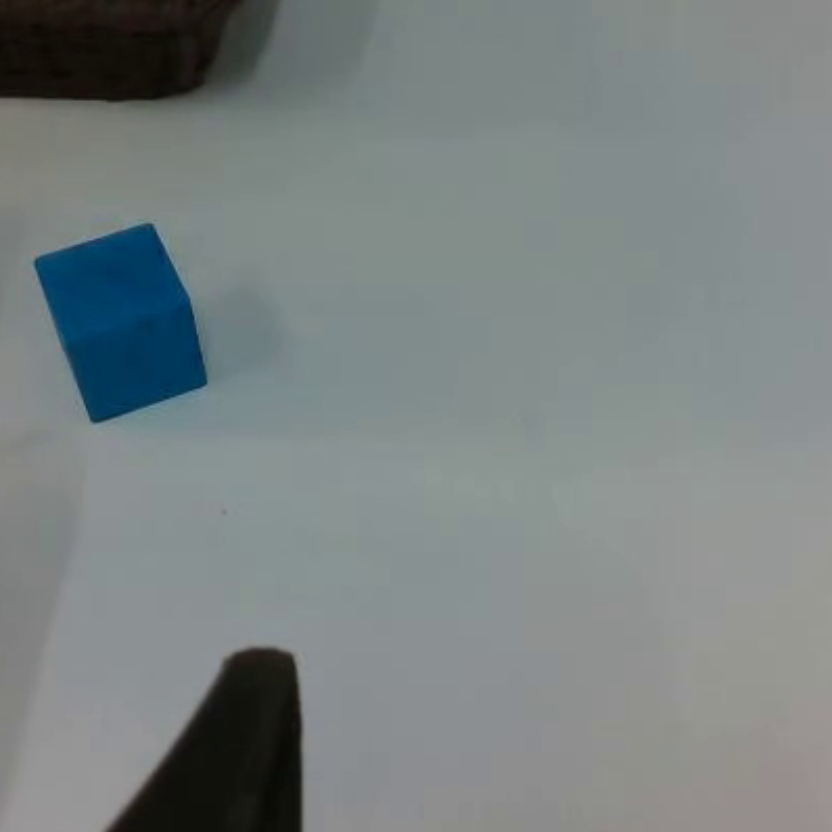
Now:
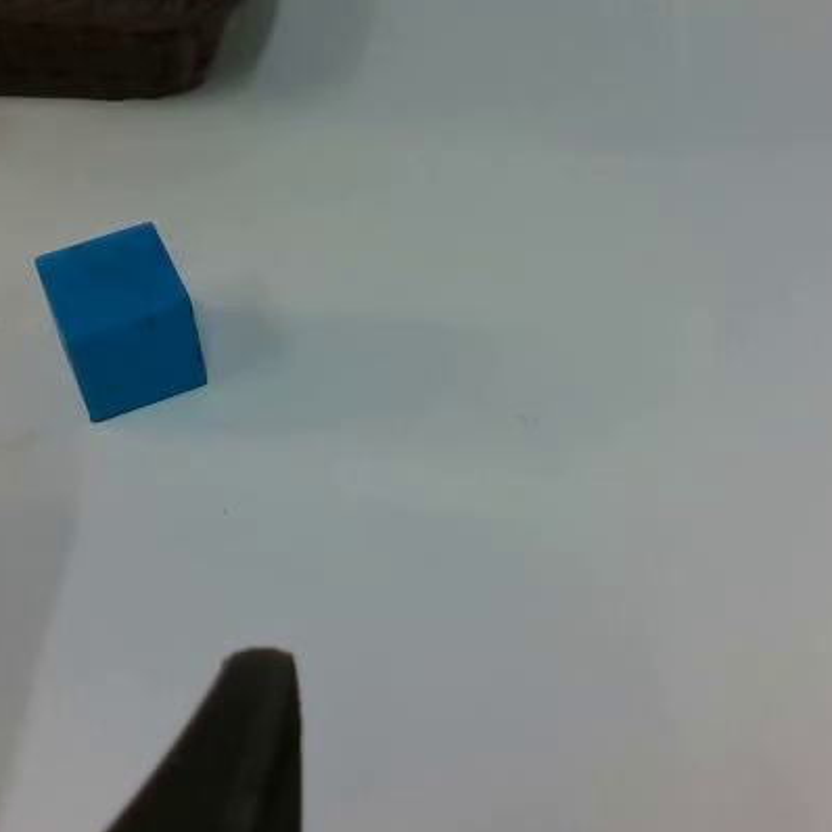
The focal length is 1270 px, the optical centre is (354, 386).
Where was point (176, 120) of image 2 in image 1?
[176, 120]
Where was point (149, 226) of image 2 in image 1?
[149, 228]
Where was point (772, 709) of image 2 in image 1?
[772, 709]
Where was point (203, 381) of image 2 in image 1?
[204, 381]
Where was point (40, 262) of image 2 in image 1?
[40, 263]
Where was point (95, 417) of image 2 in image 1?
[94, 417]
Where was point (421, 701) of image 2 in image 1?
[421, 701]
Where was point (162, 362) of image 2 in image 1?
[161, 363]
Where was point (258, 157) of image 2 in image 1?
[258, 158]
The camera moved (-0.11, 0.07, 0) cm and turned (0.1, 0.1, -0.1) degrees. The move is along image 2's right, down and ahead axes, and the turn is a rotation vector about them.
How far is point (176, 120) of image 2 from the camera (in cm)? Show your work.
Match in image 1: (176, 120)
Lens distortion: small
Without the rotation = (176, 120) rotated by (-0.1, -0.1, 0.1) degrees = (174, 122)
Shift in x = 174 - 176 = -2 px, too small to triangulate
Estimated depth: about 62.6 cm
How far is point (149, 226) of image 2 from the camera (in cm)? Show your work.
Match in image 1: (149, 228)
Lens distortion: small
Without the rotation = (149, 228) rotated by (-0.1, -0.1, 0.1) degrees = (147, 230)
Shift in y = 230 - 226 = 4 px, too small to triangulate
Estimated depth: about 50.5 cm
